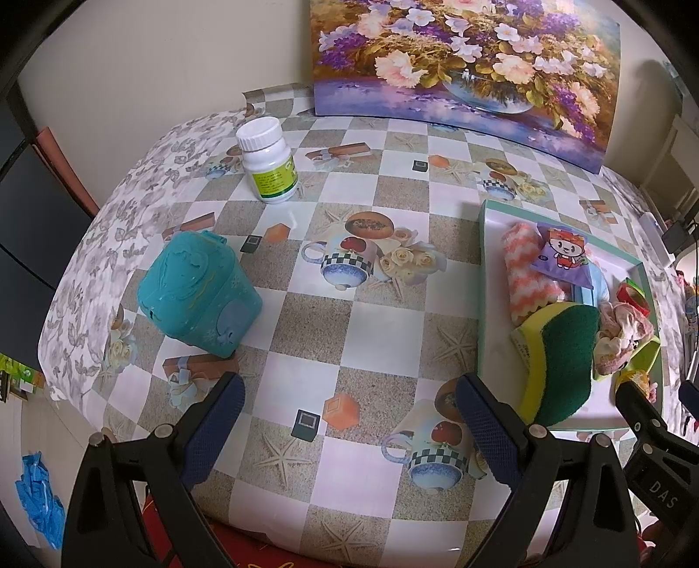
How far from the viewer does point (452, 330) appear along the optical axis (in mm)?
226

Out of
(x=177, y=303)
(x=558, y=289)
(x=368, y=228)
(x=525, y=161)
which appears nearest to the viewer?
(x=177, y=303)

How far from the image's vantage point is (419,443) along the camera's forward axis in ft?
0.61

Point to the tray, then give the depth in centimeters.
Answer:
(482, 271), 22.4 centimeters

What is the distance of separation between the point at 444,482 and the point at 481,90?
537 millimetres

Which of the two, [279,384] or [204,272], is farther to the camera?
[279,384]

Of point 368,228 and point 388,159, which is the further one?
point 388,159

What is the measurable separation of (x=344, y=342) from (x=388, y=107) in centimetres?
40.6

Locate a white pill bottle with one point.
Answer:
[266, 161]

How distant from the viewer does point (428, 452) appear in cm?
18.3

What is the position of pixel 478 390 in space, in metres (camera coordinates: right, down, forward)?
(0.051, 0.036, 0.092)

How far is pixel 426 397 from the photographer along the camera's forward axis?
20.4 cm

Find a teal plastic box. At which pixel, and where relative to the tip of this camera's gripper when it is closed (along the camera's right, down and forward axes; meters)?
(196, 292), offset (-0.105, -0.040, 0.034)

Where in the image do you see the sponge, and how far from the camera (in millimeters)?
(563, 354), 145 millimeters

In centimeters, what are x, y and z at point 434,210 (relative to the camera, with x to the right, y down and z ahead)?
(9.9, -10.3, 28.7)

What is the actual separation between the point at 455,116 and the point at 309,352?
0.44m

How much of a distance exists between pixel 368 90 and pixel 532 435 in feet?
1.64

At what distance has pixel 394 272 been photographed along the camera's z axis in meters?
0.26

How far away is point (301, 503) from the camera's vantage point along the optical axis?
16.9cm

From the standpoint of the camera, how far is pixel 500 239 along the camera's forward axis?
25.9 centimetres

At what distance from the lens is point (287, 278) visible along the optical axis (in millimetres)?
262
